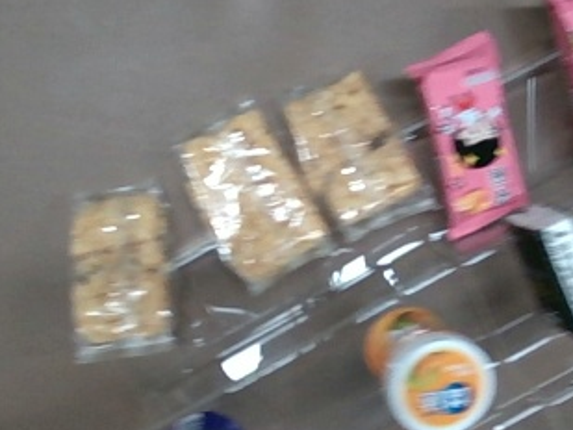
Question: The point at (560,338) — depth (millimeters)? Roughly is fine.
Answer: 547

Question: What is the distance between the point at (134,180) and the point at (390,349), measured point to point (millimeters)? Roughly is fine.
Answer: 225

Question: In terms of distance to the camera, which is greater: the point at (134,180) or the point at (390,349)?
Answer: point at (134,180)

Question: Estimate how far from the lens the point at (390,84) is. (in millimeters) Roughly is fine.
Answer: 520

